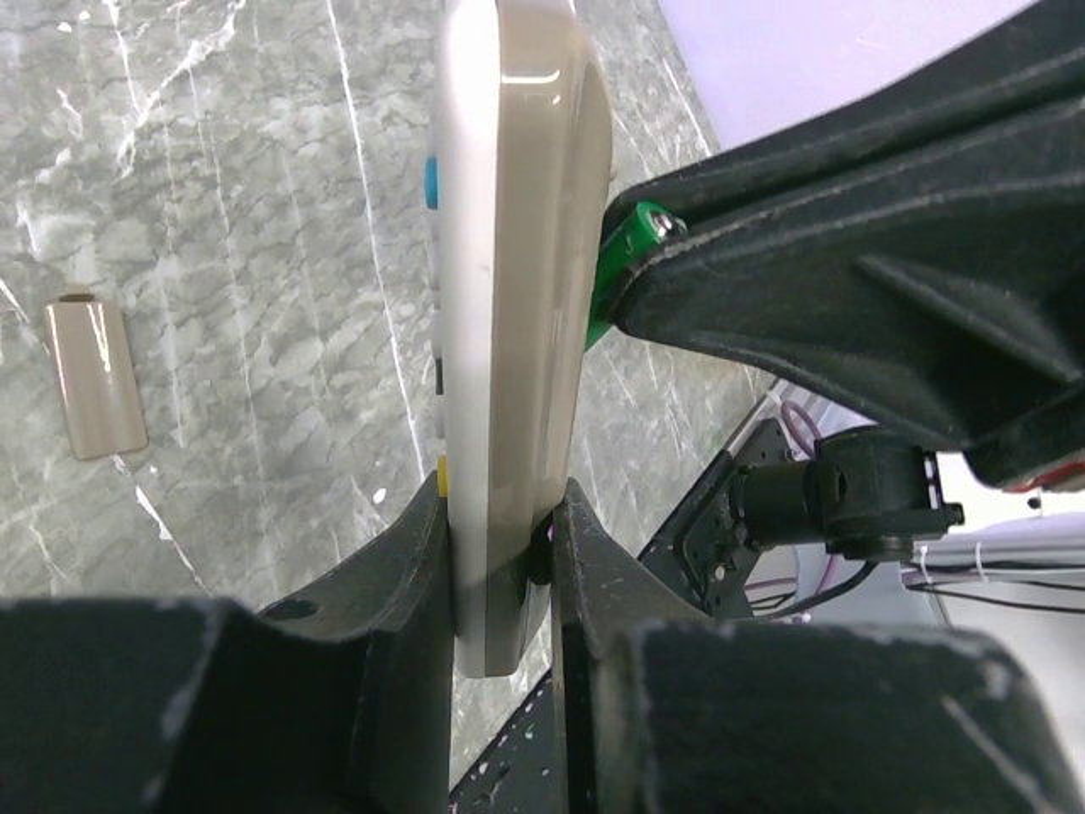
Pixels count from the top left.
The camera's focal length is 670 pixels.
Operator: The small beige battery cover length? Measure in centimetres.
Robot: 5.9 cm.
Operator: Let me know the depth of the small beige battery cover. Measure in centimetres.
Robot: 23.6 cm.
